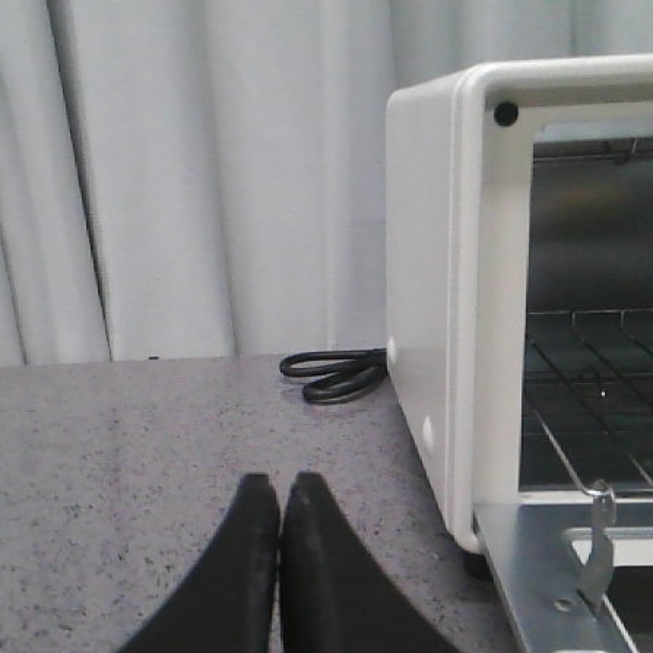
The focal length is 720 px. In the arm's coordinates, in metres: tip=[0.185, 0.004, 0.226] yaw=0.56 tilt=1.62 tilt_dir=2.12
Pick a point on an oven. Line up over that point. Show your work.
Oven: at (583, 273)
Spot straight below the gripper: below the image
Offset right in the image: about 0.176 m
Offset up in the image: about 0.307 m
Image right, in the arm's axes = (cos(yaw), sin(yaw)) = (cos(0.56), sin(0.56)) = (0.847, 0.531)
Image up, in the arm's axes = (-sin(yaw), cos(yaw)) = (-0.531, 0.847)
Move = offset right * image right + offset up * image up = 0.176 * (0.847, 0.531) + 0.307 * (-0.531, 0.847) = (-0.014, 0.353) m
Target = tip + move = (0.185, 0.004) + (-0.014, 0.353) = (0.171, 0.357) m
Distance to move = sqrt((-0.014)^2 + 0.353^2) = 0.353 m
Lined up to begin with (within 0.02 m)? 0.353 >= 0.02, so no
